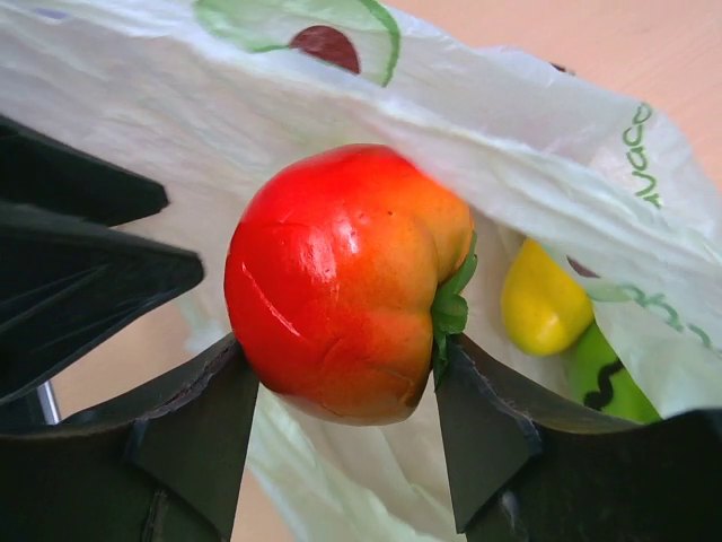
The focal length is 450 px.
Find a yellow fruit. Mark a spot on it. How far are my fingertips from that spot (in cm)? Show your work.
Where the fingertips would meet: at (347, 332), depth ≈ 14.9 cm
Yellow fruit: at (547, 313), depth ≈ 21.5 cm
Ahead = object depth − fingertip depth = 21.5 − 14.9 = 6.6 cm
Right of the fingertips ≈ 9.4 cm
Down from the fingertips ≈ 0.0 cm
Straight-line distance = √(ahead² + right² + down²) = √(6.6² + 9.4² + 0.0²) = 11.5 cm
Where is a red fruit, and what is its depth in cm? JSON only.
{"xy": [344, 247], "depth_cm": 10.5}
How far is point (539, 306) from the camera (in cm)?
21.7
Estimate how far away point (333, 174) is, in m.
0.12
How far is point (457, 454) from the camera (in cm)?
10.6
